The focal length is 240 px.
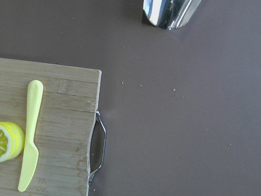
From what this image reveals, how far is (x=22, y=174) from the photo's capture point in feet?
1.184

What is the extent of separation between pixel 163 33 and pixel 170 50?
0.091 ft

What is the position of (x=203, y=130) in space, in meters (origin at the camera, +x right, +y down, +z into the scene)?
(0.115, 0.050, 0.370)

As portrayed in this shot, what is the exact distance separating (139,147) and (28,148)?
6.67 inches

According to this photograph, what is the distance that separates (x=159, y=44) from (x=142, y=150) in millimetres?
169

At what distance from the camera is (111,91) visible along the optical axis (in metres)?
0.369

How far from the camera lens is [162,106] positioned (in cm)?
36.9

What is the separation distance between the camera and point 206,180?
0.377 m

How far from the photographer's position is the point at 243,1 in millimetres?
351

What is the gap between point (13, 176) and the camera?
366 millimetres

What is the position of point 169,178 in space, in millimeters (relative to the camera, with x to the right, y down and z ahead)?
(61, 128, 378)

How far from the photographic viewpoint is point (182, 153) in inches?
14.74

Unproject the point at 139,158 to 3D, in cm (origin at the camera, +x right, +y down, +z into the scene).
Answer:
(1.4, 9.6, 37.7)

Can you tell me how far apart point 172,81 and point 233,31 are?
0.119 m

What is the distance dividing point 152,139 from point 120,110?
0.224 ft

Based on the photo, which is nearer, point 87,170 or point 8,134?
point 8,134

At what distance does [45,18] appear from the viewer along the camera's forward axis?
363mm

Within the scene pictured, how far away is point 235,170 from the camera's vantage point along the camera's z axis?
14.73 inches

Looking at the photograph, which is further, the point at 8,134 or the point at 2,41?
the point at 2,41

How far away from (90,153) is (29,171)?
0.095 m
